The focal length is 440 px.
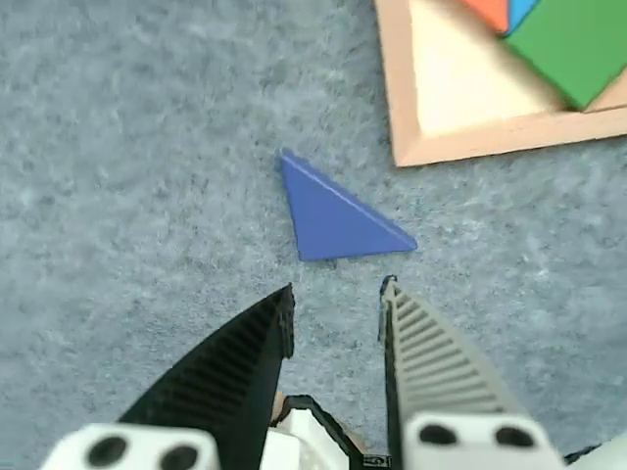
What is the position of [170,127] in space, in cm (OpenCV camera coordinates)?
(-5.3, -4.0, 16.6)

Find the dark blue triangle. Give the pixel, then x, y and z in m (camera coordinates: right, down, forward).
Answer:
(333, 215), at (0.008, -0.008, 0.169)

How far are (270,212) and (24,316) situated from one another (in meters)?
0.14

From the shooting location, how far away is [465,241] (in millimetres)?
181

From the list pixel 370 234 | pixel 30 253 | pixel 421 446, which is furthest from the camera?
pixel 30 253

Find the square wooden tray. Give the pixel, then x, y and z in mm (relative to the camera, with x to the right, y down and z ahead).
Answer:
(470, 142), at (55, -32, 153)

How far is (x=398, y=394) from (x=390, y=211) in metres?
0.10

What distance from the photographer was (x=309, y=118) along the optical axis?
6.36 inches

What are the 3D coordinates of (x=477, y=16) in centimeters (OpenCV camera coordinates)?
(5.2, -7.0, 14.1)

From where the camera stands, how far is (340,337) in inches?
8.28

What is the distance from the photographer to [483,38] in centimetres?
14.4

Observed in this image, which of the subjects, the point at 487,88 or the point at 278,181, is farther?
the point at 278,181

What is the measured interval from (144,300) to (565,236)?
18.4 cm

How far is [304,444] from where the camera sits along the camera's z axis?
226mm

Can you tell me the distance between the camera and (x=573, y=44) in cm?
13.6

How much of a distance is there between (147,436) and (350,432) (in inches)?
7.60

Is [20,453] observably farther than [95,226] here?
Yes

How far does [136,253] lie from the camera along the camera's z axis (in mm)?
194

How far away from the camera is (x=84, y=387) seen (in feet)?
0.78
